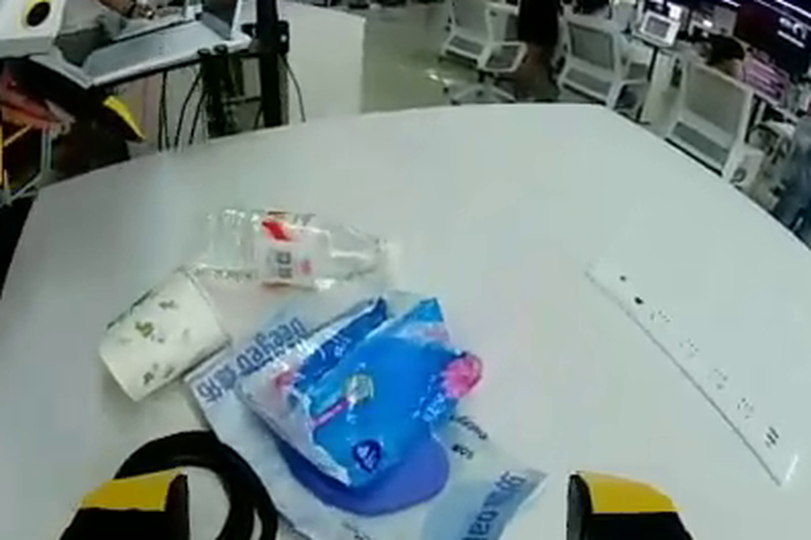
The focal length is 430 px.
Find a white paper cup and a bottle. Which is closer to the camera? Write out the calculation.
White paper cup: pixel (168, 331), depth ≈ 24.7 cm
Bottle: pixel (257, 247), depth ≈ 32.7 cm
Depths: 24.7 < 32.7
Closer: white paper cup
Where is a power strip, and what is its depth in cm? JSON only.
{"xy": [634, 298], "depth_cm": 36.5}
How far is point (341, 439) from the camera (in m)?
0.22
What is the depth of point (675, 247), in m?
0.44
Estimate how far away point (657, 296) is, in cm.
36.8
